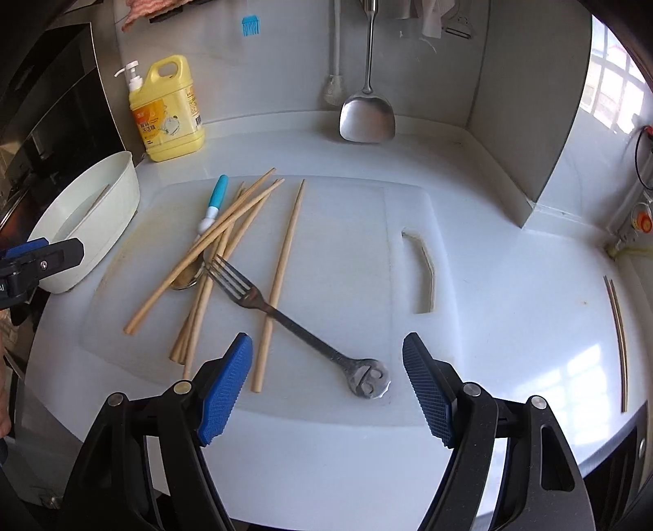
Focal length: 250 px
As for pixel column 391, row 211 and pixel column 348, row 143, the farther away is pixel column 348, row 143.
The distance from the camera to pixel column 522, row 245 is 260 millimetres.
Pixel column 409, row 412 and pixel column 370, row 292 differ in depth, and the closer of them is pixel column 409, row 412.
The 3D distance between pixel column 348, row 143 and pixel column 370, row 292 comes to 307 millimetres.
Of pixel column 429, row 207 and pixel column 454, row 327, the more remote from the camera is pixel column 429, row 207.
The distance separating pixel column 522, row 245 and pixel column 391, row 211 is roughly 191 millimetres.
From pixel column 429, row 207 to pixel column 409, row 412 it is 226 millimetres.
